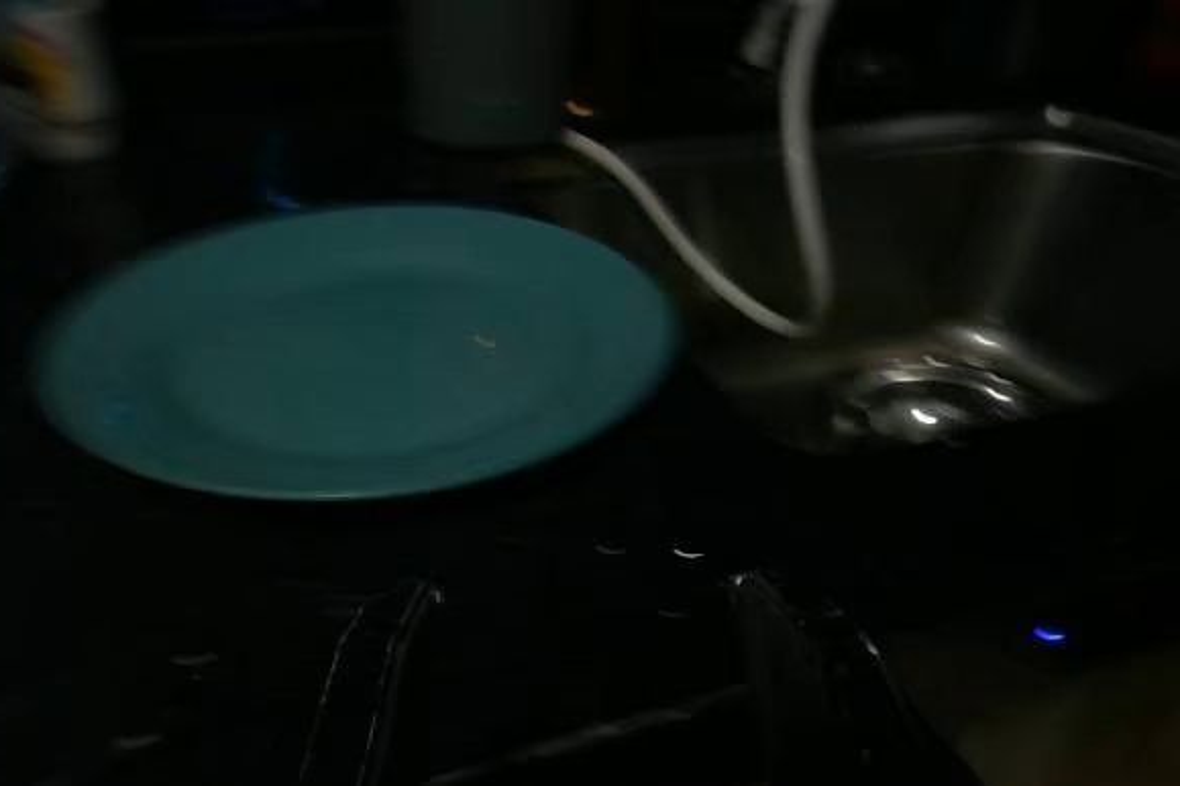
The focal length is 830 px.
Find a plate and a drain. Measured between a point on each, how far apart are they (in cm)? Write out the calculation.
Plate: pixel (361, 351), depth ~ 31.9 cm
Drain: pixel (924, 402), depth ~ 62.7 cm
Offset across the image ~ 36.5 cm
Depth offset = 62.7 - 31.9 = 30.8 cm
Distance = sqrt(offset across the image**2 + depth offset**2) = sqrt(36.5**2 + 30.8**2) = 47.8 cm
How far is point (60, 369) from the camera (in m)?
0.28
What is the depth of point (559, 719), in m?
0.19
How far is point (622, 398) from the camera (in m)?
0.27
